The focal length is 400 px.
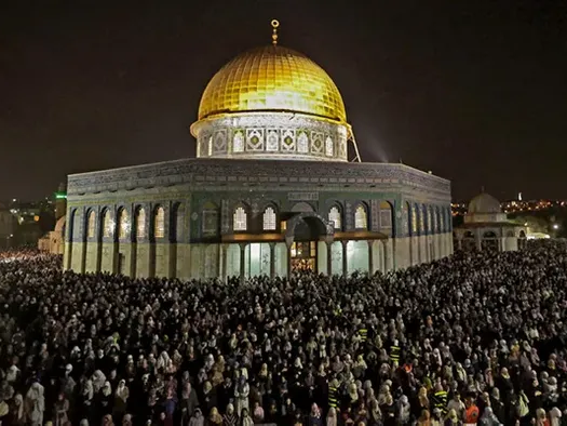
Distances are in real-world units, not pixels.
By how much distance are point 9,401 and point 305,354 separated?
19.2ft

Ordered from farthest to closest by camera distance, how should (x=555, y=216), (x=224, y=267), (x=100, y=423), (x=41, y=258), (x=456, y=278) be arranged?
(x=555, y=216), (x=41, y=258), (x=224, y=267), (x=456, y=278), (x=100, y=423)

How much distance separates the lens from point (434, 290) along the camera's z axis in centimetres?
1623

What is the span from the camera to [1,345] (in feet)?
32.8

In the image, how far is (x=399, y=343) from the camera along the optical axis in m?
10.2

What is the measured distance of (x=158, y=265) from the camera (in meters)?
23.8

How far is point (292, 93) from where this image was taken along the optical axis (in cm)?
2870

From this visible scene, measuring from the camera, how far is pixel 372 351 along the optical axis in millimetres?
9524

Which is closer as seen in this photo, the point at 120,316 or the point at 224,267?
the point at 120,316

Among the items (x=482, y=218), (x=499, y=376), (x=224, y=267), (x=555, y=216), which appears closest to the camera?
(x=499, y=376)

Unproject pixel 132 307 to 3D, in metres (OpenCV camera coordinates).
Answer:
(-5.00, 3.12, 13.39)

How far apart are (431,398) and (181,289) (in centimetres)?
1164

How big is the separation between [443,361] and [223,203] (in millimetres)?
16191

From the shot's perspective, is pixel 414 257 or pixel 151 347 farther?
pixel 414 257

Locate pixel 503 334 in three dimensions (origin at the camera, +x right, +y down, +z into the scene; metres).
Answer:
(6.12, 3.37, 11.20)

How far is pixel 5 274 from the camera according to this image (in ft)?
68.7

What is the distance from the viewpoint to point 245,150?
93.0ft

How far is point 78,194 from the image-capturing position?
94.9 ft

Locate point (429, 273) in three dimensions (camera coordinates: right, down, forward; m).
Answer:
(7.61, 3.12, 21.03)

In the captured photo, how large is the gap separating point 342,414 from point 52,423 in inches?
194

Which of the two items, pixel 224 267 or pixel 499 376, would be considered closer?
pixel 499 376

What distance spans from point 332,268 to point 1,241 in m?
56.7

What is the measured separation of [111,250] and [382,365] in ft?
73.9
